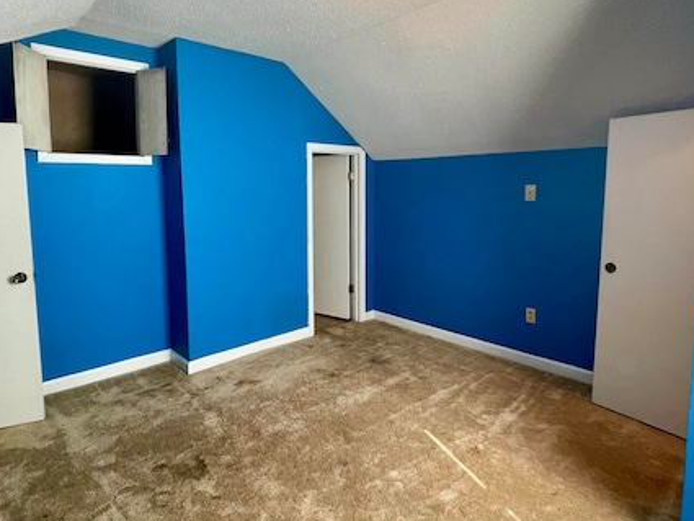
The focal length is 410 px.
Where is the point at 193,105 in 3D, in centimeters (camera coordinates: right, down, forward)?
(-113, -115, 291)

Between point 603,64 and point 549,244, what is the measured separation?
1313 mm

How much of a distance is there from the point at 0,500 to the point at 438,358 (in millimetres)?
2819

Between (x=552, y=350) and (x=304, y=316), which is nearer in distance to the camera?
(x=552, y=350)

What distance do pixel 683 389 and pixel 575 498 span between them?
1003 millimetres

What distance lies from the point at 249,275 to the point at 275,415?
1225mm

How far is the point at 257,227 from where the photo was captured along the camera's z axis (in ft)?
11.2

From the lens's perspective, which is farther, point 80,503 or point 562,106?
point 562,106

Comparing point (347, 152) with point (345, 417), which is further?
point (347, 152)

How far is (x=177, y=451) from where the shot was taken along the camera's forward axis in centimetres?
227

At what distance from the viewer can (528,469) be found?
215 centimetres

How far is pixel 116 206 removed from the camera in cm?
294

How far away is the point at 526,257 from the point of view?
10.8 ft

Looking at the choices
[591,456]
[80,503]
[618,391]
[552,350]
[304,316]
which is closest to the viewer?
[80,503]

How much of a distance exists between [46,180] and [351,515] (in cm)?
268

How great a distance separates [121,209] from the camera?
9.74ft

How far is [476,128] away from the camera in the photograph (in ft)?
10.4

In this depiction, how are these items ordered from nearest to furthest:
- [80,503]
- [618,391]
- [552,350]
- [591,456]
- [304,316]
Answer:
[80,503] < [591,456] < [618,391] < [552,350] < [304,316]

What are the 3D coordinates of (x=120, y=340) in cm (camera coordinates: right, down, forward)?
(-170, 58, 309)

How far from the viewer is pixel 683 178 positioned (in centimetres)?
225

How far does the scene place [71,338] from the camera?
9.40 feet

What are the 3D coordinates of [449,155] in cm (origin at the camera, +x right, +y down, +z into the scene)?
(92, -96, 366)

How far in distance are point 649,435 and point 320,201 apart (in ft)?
10.7
